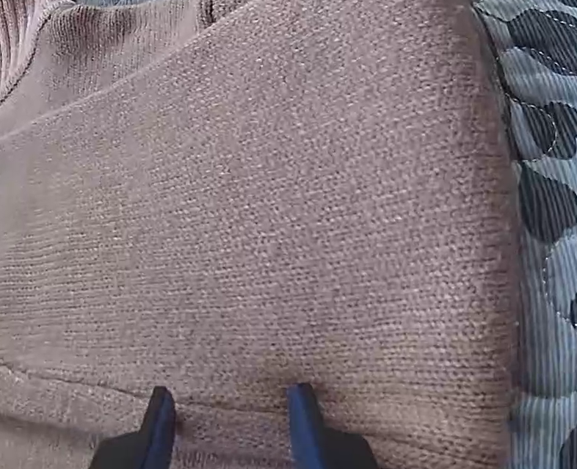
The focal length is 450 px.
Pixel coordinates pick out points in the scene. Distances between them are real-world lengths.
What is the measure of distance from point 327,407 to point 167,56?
137 mm

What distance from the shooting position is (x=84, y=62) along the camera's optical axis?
0.188 meters

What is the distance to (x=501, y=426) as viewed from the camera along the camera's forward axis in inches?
3.36

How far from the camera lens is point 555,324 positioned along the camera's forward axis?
101mm

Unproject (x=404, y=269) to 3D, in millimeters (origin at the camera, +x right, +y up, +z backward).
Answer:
(27, -8, -103)

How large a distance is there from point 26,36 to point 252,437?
24.6 cm

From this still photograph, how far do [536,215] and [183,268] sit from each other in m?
0.105

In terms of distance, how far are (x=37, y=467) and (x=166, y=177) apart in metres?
0.115

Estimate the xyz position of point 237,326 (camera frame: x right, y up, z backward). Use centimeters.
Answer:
(-1.4, -2.5, -12.2)

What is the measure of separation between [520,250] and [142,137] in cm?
13.1

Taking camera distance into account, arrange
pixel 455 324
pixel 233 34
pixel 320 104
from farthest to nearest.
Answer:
pixel 233 34
pixel 320 104
pixel 455 324

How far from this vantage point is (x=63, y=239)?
0.156m

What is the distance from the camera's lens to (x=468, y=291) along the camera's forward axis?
9.4cm

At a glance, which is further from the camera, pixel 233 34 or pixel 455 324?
pixel 233 34

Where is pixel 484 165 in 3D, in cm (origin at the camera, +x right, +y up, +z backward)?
(4.6, 1.7, -9.8)

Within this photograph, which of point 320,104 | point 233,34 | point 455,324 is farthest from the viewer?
point 233,34

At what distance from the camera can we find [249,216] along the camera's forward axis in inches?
5.00

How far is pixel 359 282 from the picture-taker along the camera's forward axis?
0.109 metres

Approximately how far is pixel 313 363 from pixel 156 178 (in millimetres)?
81

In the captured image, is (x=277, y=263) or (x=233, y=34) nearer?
(x=277, y=263)

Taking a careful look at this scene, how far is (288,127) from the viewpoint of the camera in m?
0.125

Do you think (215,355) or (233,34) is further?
(233,34)

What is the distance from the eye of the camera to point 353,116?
0.114 metres
